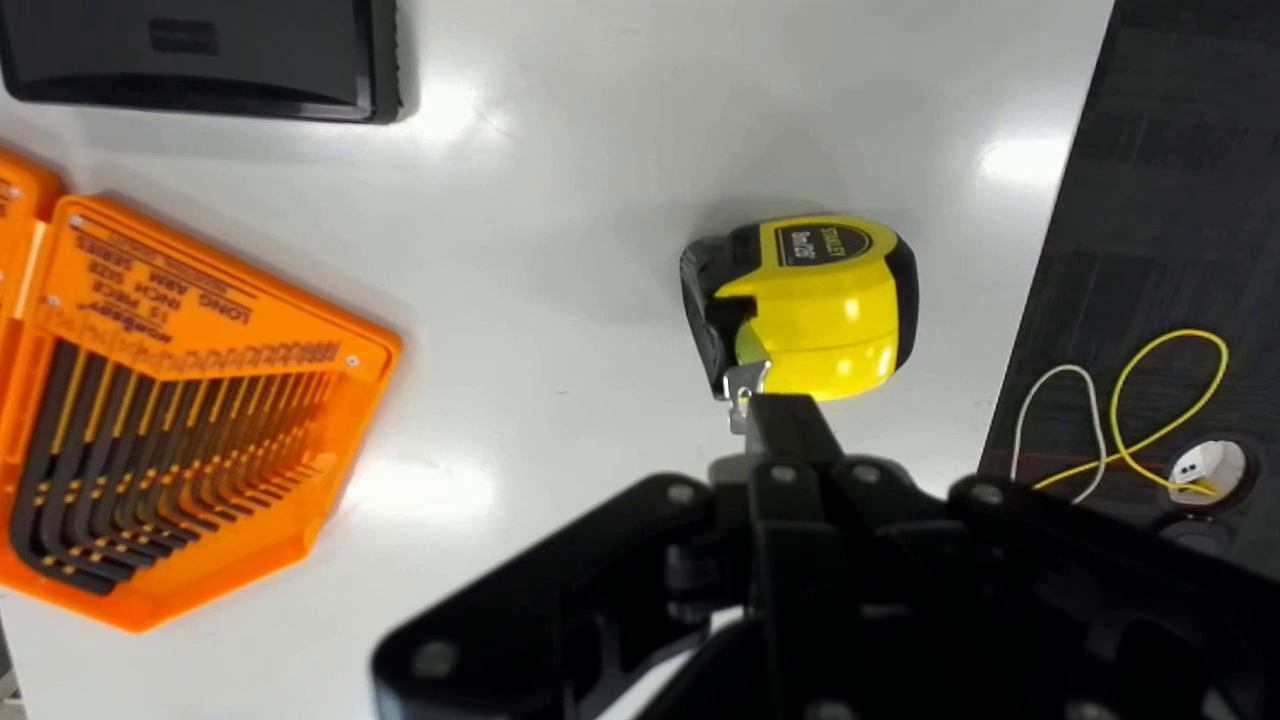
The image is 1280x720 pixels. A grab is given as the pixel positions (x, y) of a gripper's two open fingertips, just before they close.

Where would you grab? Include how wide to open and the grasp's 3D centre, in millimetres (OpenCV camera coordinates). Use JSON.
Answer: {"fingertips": [[792, 416], [810, 198]], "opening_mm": 81, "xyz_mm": [55, -17, 261]}

